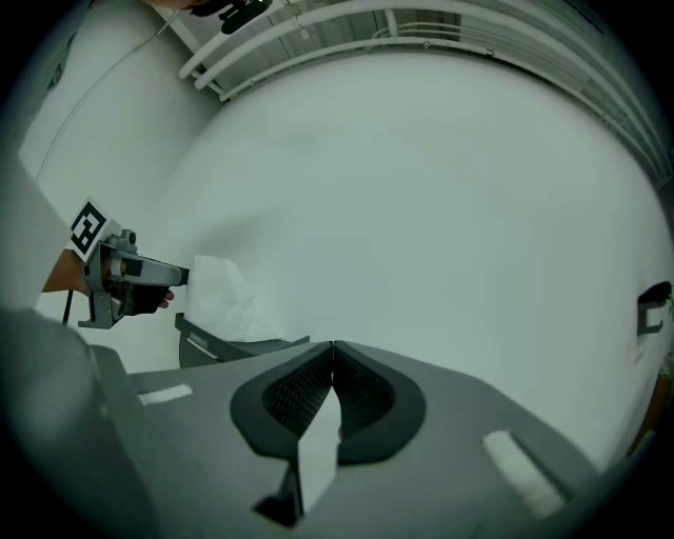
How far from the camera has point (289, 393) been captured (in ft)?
0.203

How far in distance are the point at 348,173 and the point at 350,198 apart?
0.063m

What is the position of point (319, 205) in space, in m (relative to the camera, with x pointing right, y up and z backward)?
(-0.031, 0.111, -0.280)

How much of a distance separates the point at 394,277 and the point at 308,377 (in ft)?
0.594

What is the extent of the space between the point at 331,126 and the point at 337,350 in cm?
48.5

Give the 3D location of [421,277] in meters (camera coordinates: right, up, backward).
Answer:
(0.120, -0.016, -0.209)

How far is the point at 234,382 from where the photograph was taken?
1.99 inches

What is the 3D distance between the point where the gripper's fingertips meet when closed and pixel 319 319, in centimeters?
13.2

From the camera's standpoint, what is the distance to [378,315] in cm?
21.5

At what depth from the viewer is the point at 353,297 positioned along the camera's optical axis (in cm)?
23.0

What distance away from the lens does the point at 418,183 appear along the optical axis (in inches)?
9.35

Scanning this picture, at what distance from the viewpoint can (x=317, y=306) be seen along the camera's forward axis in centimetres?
23.9

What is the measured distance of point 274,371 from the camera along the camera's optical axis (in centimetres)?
6.3

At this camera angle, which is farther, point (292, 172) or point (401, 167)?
point (292, 172)

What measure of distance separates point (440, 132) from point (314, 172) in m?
0.297

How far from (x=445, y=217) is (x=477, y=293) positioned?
12.3cm

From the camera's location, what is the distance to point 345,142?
30.6 cm

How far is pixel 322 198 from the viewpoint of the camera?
28.2 cm

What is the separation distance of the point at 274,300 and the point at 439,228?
0.953ft

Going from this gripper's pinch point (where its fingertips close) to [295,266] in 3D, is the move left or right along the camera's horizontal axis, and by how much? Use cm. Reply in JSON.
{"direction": "left", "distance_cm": 6.3}

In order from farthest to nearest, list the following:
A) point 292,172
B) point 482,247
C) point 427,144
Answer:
1. point 292,172
2. point 427,144
3. point 482,247

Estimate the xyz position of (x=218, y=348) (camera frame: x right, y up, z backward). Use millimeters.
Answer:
(-133, -93, -143)

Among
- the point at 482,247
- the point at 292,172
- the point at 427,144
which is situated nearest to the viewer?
the point at 482,247

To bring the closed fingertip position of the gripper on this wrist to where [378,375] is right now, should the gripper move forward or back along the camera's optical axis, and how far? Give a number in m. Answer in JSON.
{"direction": "back", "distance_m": 0.044}

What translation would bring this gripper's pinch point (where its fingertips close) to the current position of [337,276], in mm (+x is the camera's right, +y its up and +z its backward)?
(9, 38, -136)

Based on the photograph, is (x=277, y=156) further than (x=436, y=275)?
Yes
